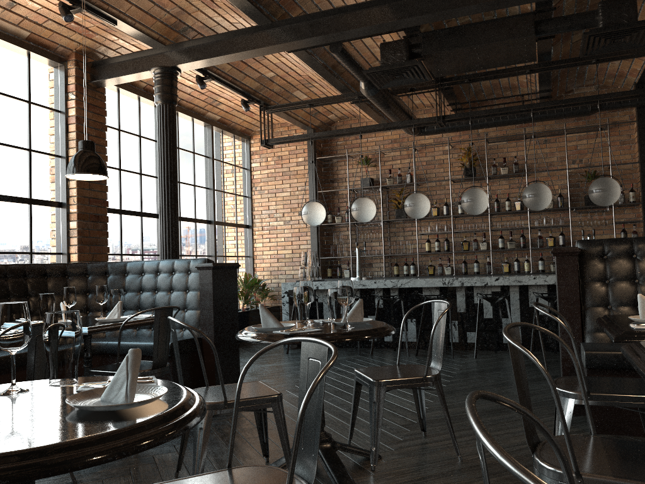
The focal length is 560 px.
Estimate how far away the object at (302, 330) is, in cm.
278.7
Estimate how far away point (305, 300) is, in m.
3.135
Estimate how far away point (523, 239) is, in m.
8.459
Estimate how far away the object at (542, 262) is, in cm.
839.7
